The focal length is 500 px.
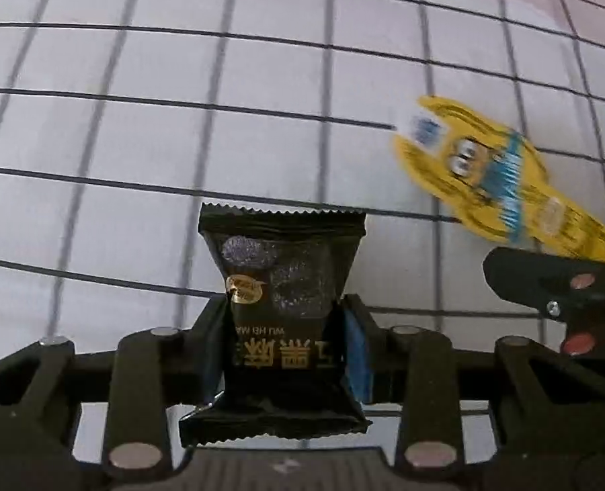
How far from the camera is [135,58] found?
0.193 meters

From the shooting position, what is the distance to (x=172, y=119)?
188mm

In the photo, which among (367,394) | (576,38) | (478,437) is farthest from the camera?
(576,38)

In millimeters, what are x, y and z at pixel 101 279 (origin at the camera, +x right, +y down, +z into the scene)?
(-71, 13, 169)

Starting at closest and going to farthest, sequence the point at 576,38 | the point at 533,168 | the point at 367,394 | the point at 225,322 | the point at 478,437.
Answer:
the point at 367,394 < the point at 225,322 < the point at 478,437 < the point at 533,168 < the point at 576,38

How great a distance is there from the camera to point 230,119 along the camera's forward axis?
0.191 meters

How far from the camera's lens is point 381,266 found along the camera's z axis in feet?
0.598

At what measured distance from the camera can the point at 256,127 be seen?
0.191 metres

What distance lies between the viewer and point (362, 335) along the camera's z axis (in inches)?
4.40

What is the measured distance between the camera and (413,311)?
0.588 feet

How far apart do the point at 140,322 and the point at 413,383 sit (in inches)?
4.41

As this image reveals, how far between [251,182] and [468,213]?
0.082m

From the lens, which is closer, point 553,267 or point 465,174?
point 553,267

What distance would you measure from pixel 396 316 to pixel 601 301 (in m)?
0.081

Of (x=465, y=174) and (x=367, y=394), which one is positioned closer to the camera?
(x=367, y=394)

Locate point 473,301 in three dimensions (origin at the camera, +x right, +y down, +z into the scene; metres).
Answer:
(0.065, 0.022, 0.183)

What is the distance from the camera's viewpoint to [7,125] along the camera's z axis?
179 millimetres

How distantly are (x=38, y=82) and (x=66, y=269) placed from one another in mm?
84

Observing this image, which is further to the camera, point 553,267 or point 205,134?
point 205,134

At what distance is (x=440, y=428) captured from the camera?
69 mm

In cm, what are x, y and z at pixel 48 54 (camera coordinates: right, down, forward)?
(-11.2, -8.2, 18.9)

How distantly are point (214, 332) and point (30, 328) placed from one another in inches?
3.52

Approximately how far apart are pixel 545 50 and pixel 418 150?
0.109 metres
